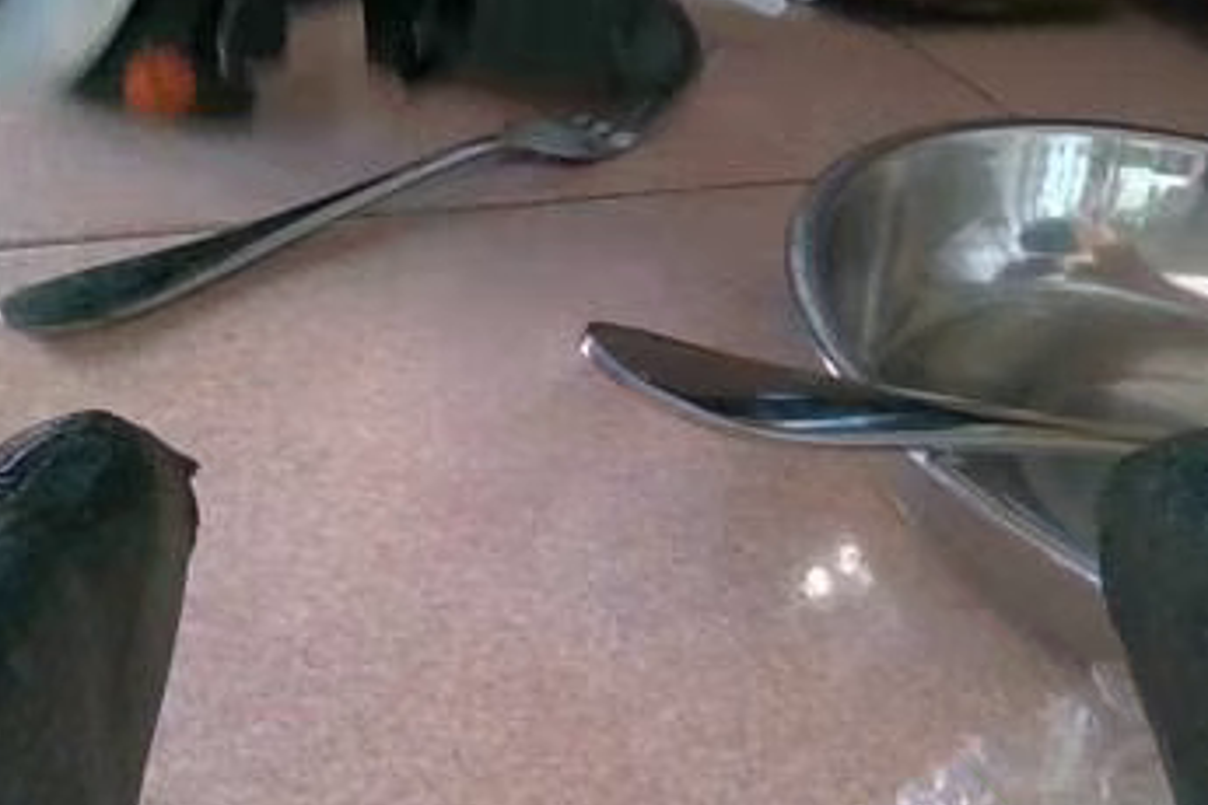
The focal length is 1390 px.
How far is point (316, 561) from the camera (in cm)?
19.5
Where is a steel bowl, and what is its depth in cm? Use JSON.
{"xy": [1059, 267], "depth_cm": 26.7}
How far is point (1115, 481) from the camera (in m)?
0.097
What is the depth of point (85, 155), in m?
0.288
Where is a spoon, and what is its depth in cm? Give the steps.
Pixel: (134, 285)
Endpoints: (9, 325), (653, 109)
Size in pixels = √((653 − 9)² + (325 − 109)²) = 679 px
Physical size ≈ 12.8 cm
Distance from the camera = focal length × physical size ÷ size in pixels = 1390 × 12.8 ÷ 679 = 26.2 cm
